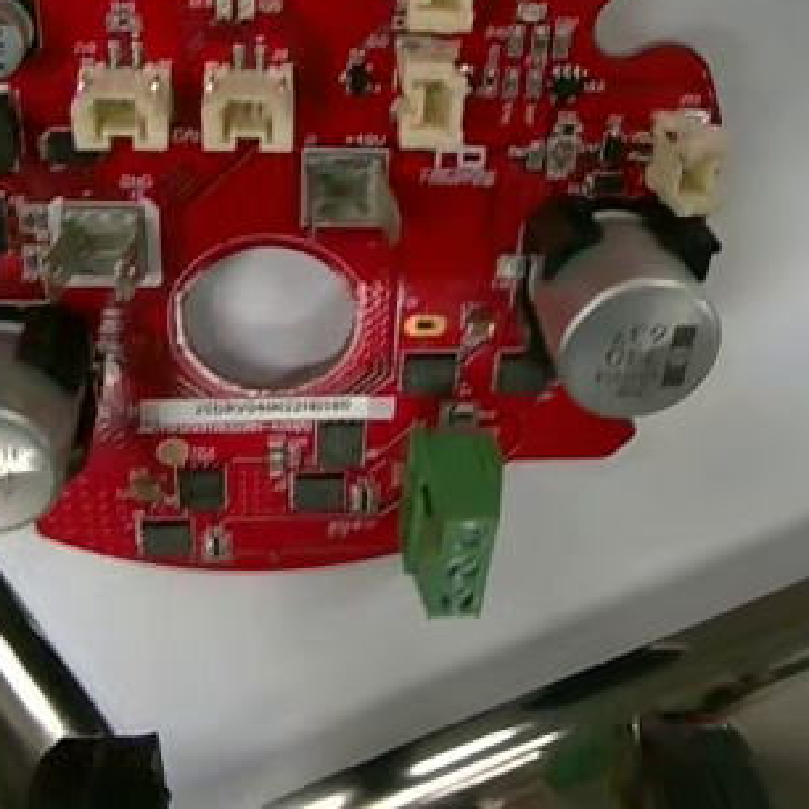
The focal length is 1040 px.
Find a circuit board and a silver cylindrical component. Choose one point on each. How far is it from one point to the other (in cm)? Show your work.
Circuit board: at (159, 27), depth ≈ 9.3 cm
Silver cylindrical component: at (622, 321), depth ≈ 9.6 cm
Difference across the image ≈ 5.0 cm
Depth difference = 9.6 - 9.3 = 0.3 cm
Straight-line distance = √(difference across the image² + depth difference²) = √(5.0² + 0.3²) = 5.0 cm
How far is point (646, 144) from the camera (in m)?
0.10
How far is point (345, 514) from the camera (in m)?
0.12
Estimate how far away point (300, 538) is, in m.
0.13
